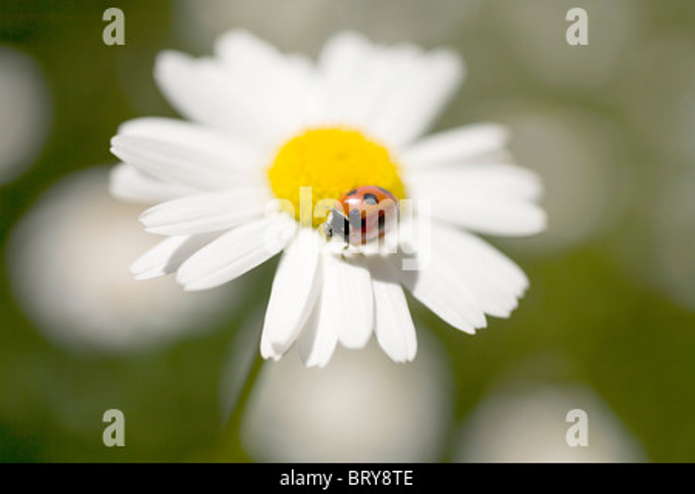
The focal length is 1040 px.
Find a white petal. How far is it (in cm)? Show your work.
Location: (179, 162)
Opposite edges: (111, 144), (254, 184)
Apparent span = sqrt((254 - 111)^2 + (184 - 144)^2) = 148 px
True span: about 1.2 cm
Distance from the camera = focal length * true span / apparent span = 1040 * 1.2 / 148 = 8.4 cm
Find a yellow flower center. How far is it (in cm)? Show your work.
Location: (329, 170)
Opposite edges: (271, 179), (393, 159)
Apparent span = sqrt((393 - 271)^2 + (179 - 159)^2) = 124 px
True span: about 1.1 cm
Distance from the camera = focal length * true span / apparent span = 1040 * 1.1 / 124 = 9.2 cm
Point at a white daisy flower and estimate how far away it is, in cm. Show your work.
Location: (334, 158)
Opposite edges: (121, 127), (541, 229)
Apparent span = sqrt((541 - 121)^2 + (229 - 127)^2) = 432 px
True span: about 3.8 cm
Distance from the camera = focal length * true span / apparent span = 1040 * 3.8 / 432 = 9.1 cm
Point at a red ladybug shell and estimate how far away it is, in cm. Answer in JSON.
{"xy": [368, 212], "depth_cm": 8.1}
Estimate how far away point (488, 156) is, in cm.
10.1
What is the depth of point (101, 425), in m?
0.108
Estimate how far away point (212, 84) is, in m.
0.099
